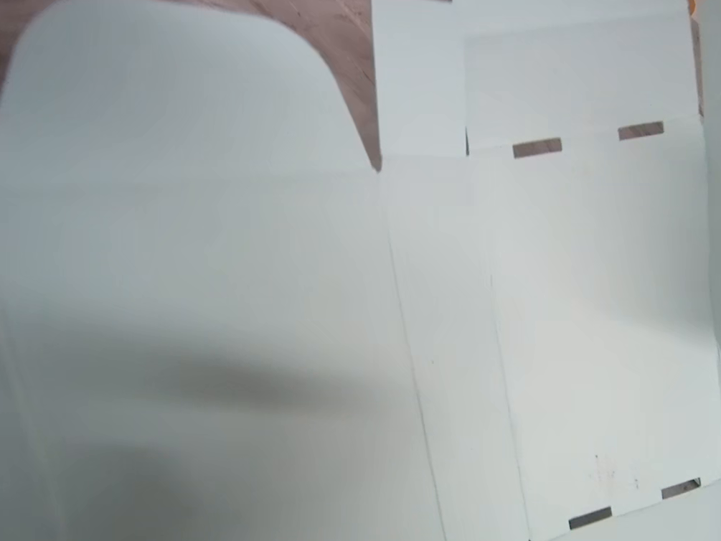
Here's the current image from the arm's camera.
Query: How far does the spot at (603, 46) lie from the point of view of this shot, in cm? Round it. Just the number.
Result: 21
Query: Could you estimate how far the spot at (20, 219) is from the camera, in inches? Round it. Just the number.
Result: 6
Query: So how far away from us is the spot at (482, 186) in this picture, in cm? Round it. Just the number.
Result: 22
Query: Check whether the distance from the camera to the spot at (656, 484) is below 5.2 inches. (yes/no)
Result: No
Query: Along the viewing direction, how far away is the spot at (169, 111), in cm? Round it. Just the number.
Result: 20
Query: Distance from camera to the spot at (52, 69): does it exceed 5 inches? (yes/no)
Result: Yes
